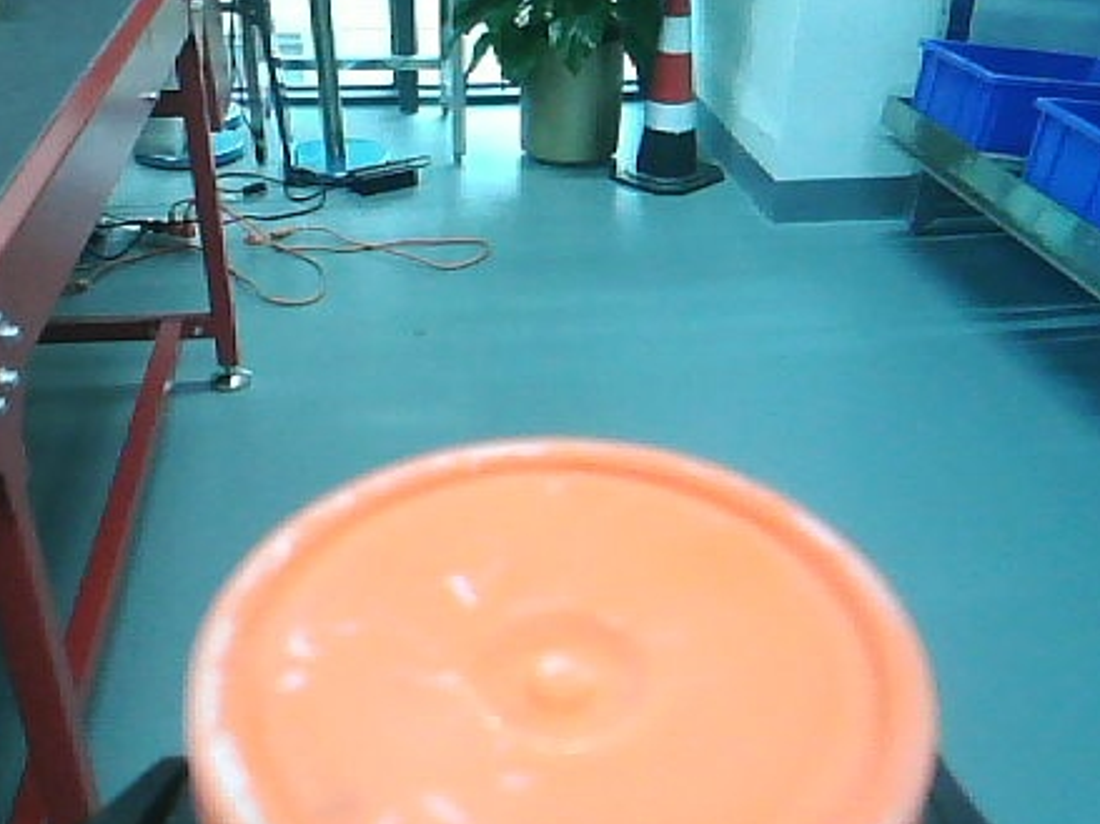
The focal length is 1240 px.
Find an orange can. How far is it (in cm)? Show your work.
Position in the image: (565, 722)
Opposite edges: (196, 787), (925, 787)
Size in pixels = 925 - 196 = 729 px
True size ≈ 4.5 cm
Distance = focal length · true size / size in pixels = 1240 · 4.5 / 729 = 7.7 cm
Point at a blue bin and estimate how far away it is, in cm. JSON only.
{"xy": [975, 91], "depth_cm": 269.5}
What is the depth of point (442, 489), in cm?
9.5
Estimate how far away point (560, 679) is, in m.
0.083
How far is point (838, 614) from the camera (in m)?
0.088
